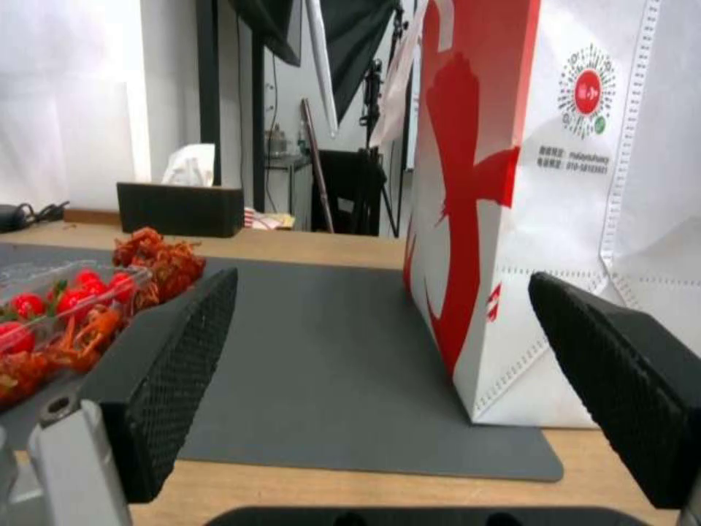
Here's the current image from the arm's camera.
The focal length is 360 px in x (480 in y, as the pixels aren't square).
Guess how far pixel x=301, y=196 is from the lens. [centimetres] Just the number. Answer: 258.0
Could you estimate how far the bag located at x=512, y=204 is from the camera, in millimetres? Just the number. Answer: 248
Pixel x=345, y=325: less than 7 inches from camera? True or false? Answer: false
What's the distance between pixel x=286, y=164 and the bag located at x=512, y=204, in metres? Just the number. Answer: 1.716
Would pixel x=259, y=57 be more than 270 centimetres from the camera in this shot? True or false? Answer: false
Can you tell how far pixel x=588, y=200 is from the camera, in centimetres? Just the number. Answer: 25.0
